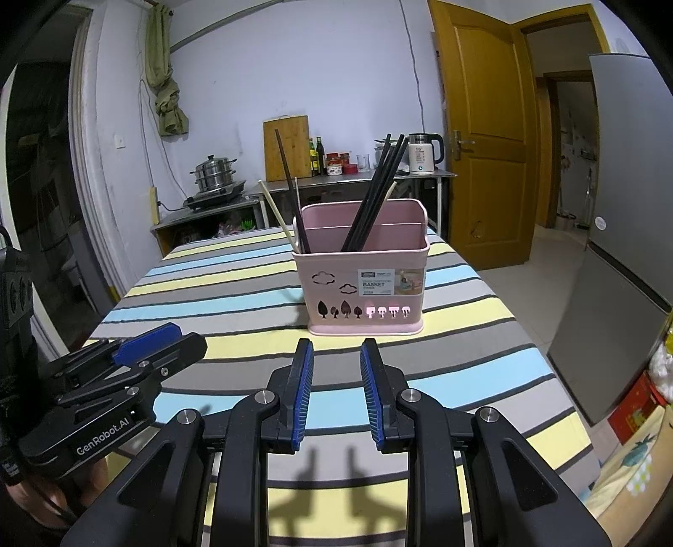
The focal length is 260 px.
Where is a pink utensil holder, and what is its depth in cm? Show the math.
Location: (365, 293)
Edge pixels: (297, 270), (426, 266)
Apparent size = √((426 − 297)² + (270 − 266)²) = 129 px
Actual size ≈ 13.8 cm
Depth = focal length × actual size / apparent size = 260 × 13.8 / 129 = 27.8 cm
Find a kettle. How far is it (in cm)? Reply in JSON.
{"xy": [421, 152], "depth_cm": 122.2}
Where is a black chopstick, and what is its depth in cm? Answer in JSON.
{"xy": [295, 204], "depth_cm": 28.9}
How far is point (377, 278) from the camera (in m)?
0.272
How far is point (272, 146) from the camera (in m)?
1.549
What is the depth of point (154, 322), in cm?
38.4
